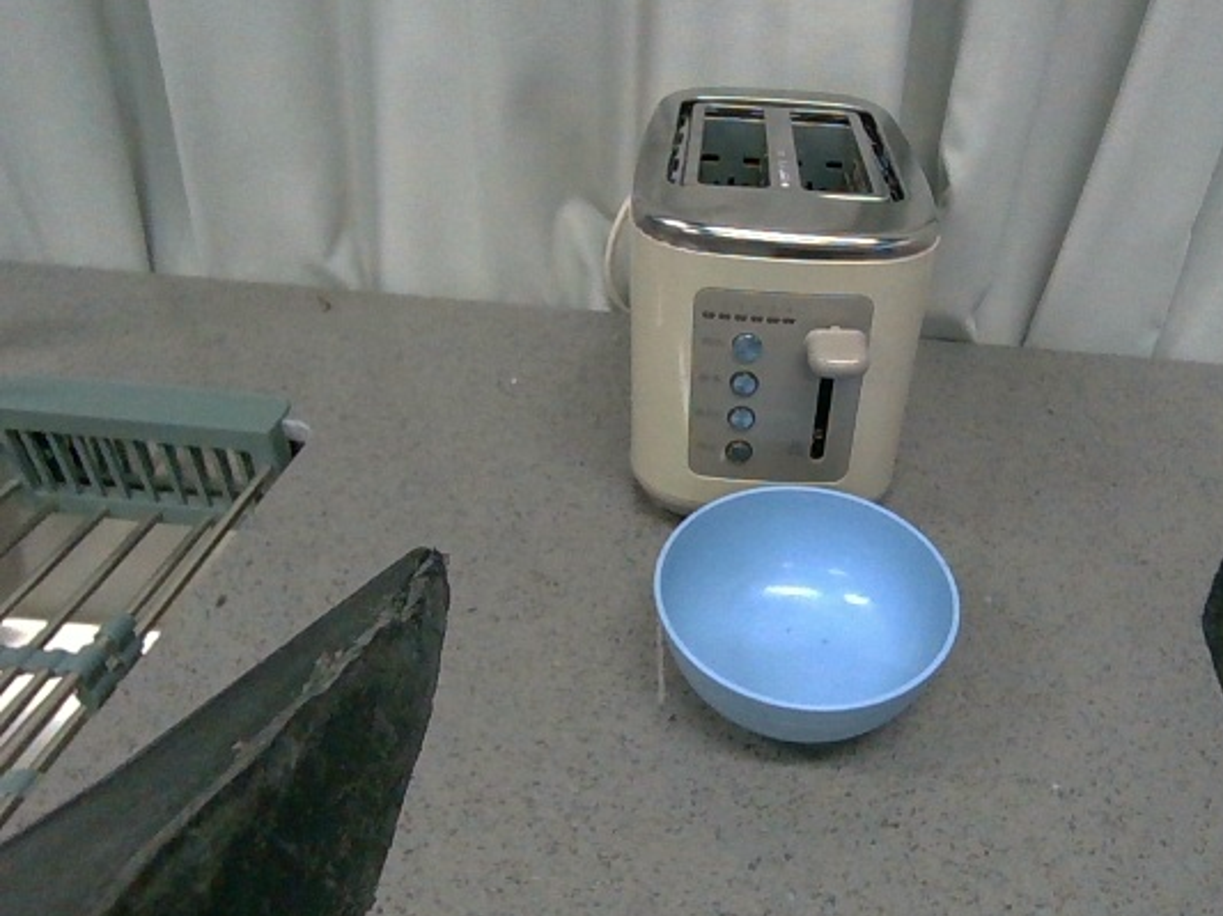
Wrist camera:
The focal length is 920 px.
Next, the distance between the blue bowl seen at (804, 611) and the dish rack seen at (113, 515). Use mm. 464 mm.
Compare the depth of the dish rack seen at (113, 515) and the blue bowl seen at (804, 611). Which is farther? The dish rack.
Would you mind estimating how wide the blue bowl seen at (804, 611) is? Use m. 0.131 m.
